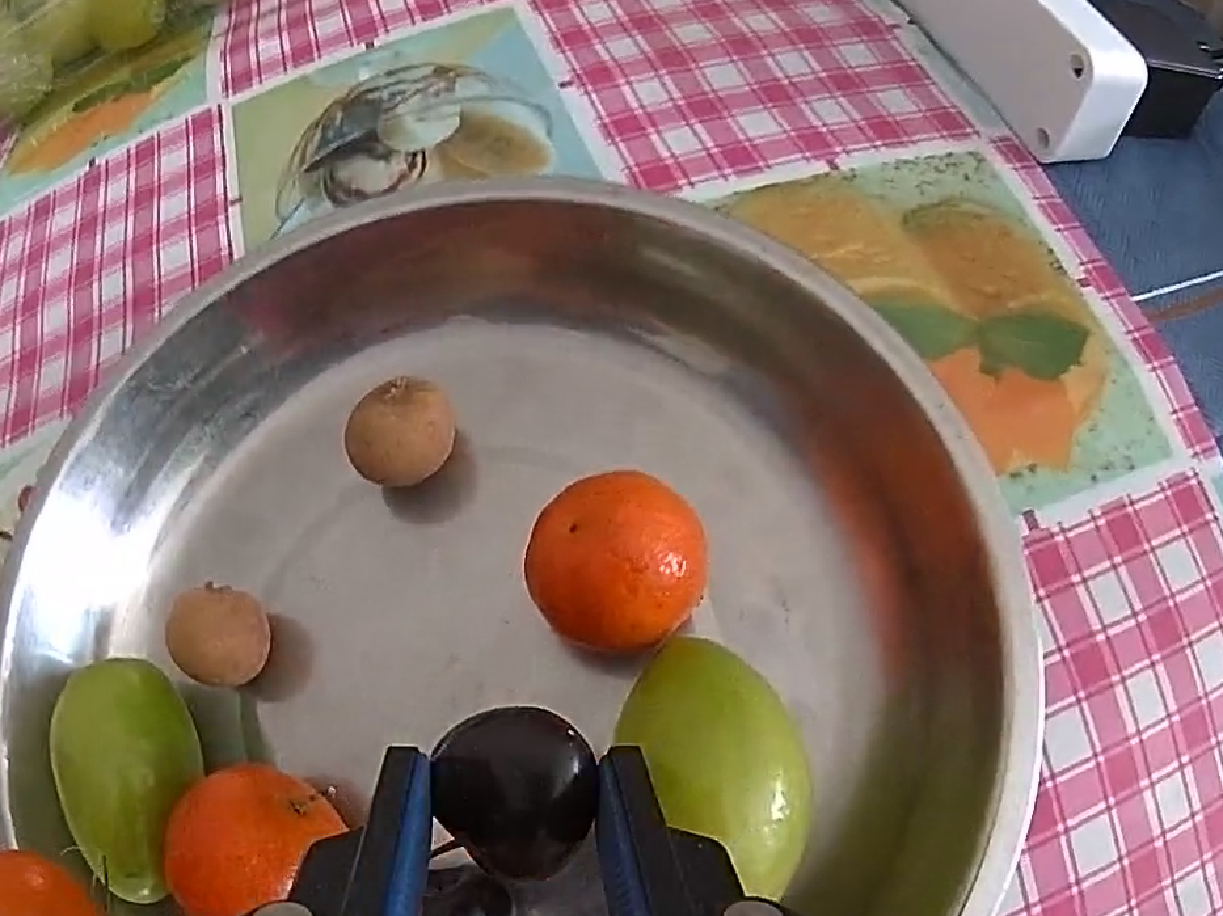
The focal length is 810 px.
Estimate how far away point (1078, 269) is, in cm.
18.0
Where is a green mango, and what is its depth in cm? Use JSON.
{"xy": [715, 731], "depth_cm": 13.5}
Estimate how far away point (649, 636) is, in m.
0.153
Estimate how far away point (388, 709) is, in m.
0.182
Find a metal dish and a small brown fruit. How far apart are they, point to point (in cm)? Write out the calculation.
Metal dish: pixel (590, 324), depth: about 19.4 cm
Small brown fruit: pixel (401, 430), depth: about 17.7 cm
Gap in the image plane: about 5.4 cm
Depth gap = 19.4 - 17.7 = 1.7 cm
Straight-line distance = sqrt(gap in the image plane^2 + depth gap^2) = sqrt(5.4^2 + 1.7^2) = 5.7 cm
